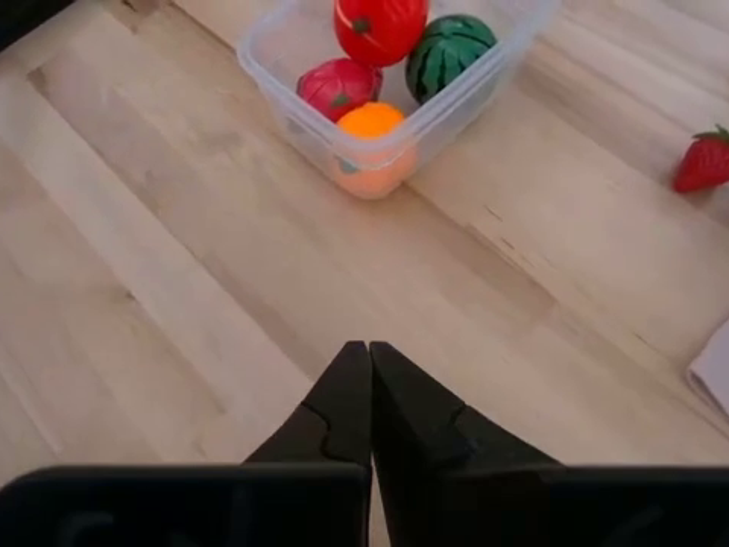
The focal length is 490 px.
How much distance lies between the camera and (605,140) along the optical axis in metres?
0.350

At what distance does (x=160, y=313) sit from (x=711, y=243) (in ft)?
1.146

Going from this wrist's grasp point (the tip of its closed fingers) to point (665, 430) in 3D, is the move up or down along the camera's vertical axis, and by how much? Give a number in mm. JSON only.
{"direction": "down", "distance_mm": 66}

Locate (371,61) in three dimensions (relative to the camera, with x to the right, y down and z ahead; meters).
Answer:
(0.004, -0.134, 0.313)

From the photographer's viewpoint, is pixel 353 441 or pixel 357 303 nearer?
pixel 353 441

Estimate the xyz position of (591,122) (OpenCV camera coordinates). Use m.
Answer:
(0.158, -0.106, 0.356)

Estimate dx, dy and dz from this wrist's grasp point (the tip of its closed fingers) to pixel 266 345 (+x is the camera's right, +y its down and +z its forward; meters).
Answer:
(-0.063, 0.025, 0.190)

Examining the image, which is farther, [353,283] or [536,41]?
[536,41]

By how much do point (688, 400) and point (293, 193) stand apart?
26.7cm

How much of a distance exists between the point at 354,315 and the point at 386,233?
0.060 m

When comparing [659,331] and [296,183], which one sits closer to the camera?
[659,331]

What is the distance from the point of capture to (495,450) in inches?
2.46

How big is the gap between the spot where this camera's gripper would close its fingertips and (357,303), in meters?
0.199

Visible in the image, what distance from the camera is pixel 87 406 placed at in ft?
0.941

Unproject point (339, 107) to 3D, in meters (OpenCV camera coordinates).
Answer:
(-0.017, -0.106, 0.314)

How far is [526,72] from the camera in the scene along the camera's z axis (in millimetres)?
376

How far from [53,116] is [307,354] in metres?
0.289

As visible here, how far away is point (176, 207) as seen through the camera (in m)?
0.339

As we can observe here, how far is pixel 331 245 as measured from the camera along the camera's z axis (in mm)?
325

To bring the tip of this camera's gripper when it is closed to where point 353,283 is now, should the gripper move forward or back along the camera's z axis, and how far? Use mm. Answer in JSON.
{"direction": "forward", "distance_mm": 204}

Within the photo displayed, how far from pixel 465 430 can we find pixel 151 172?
0.345 metres

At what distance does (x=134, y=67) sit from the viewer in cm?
39.2

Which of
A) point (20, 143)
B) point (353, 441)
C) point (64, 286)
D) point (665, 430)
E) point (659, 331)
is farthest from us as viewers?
point (20, 143)

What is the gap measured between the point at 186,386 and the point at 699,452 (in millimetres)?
288

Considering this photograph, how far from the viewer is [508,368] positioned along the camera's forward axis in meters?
0.291

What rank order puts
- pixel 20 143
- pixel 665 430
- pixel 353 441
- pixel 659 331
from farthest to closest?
pixel 20 143 > pixel 659 331 > pixel 665 430 > pixel 353 441

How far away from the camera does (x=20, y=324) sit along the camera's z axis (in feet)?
1.011
